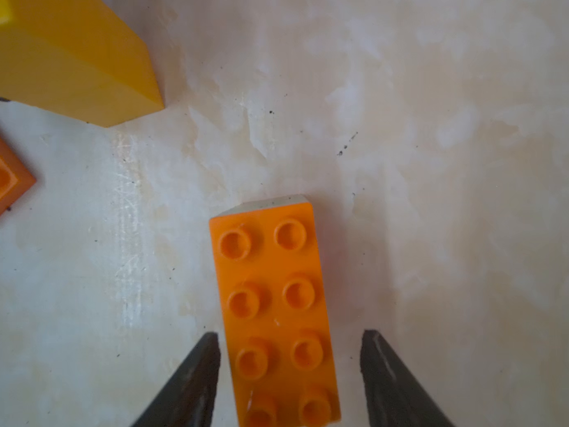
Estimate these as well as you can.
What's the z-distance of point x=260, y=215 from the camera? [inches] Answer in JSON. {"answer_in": 3.4}
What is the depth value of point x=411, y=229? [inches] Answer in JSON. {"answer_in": 5.7}
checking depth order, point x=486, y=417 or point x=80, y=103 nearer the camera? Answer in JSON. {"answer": "point x=80, y=103"}
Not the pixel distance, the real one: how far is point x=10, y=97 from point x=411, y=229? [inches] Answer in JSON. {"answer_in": 6.7}
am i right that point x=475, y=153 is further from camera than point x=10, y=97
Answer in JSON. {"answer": true}
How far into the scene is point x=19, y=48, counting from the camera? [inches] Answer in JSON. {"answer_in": 2.6}
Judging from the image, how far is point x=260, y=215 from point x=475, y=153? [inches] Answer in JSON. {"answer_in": 4.9}
